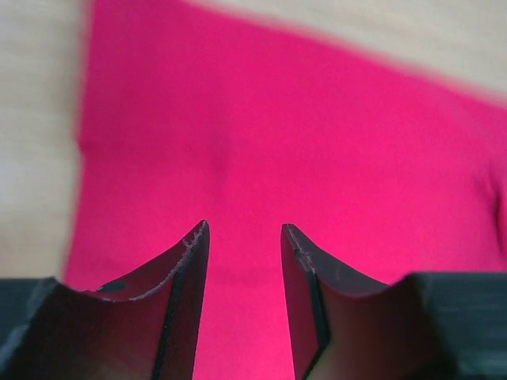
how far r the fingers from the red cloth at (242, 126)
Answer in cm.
About 11.9cm straight-line.
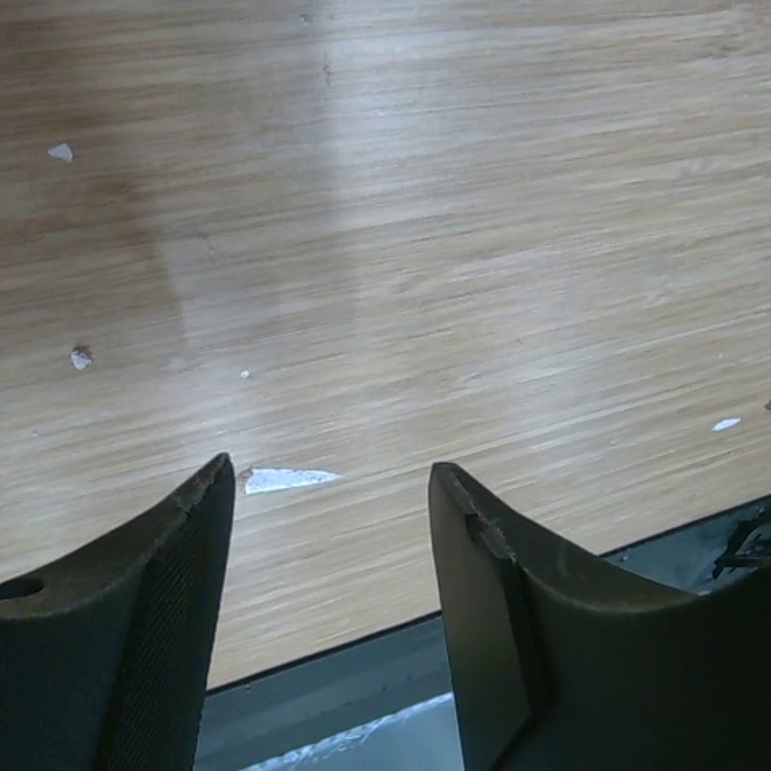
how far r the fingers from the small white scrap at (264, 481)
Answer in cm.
About 7.5cm straight-line.
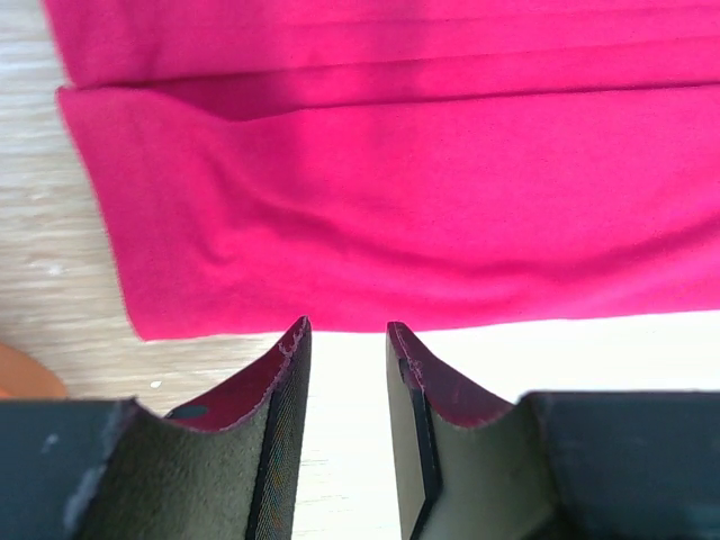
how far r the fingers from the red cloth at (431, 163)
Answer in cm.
About 7.2cm straight-line.
